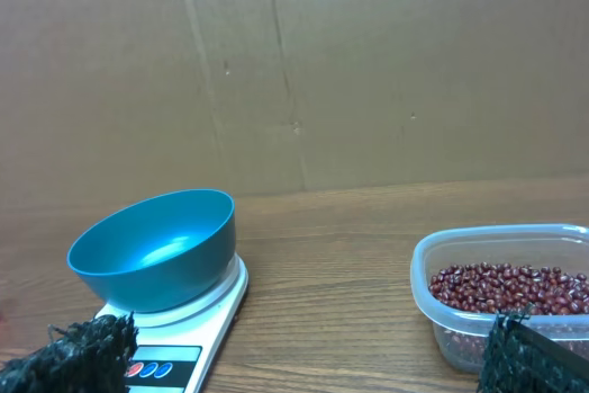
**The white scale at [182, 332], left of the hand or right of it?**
left

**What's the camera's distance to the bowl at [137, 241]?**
17.1 inches

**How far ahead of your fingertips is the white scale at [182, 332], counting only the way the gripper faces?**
7.3 inches

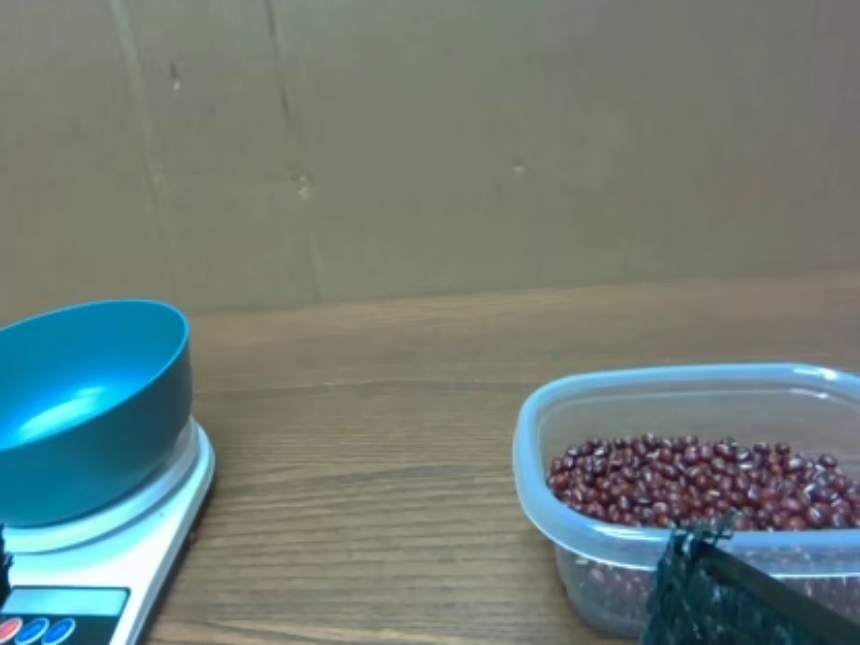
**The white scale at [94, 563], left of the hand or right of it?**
left

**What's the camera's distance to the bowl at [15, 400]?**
17.2 inches

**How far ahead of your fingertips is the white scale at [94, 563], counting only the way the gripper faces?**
7.3 inches

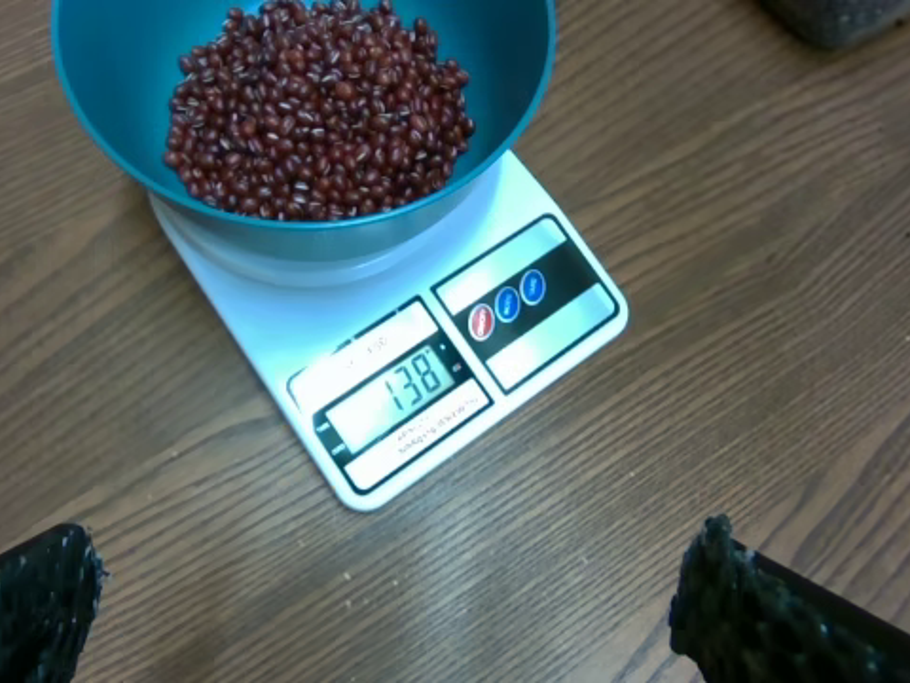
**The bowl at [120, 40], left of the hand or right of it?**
left

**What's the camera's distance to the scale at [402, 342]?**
10.1 inches

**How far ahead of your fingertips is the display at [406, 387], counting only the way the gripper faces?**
5.9 inches

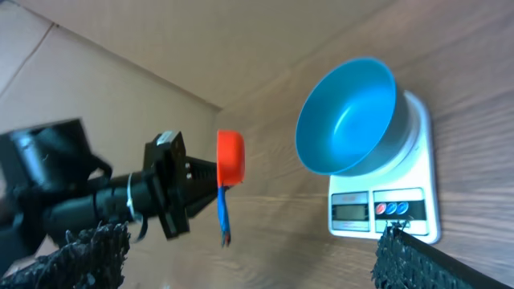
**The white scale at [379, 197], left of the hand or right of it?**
right

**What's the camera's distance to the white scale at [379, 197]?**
13.6 inches

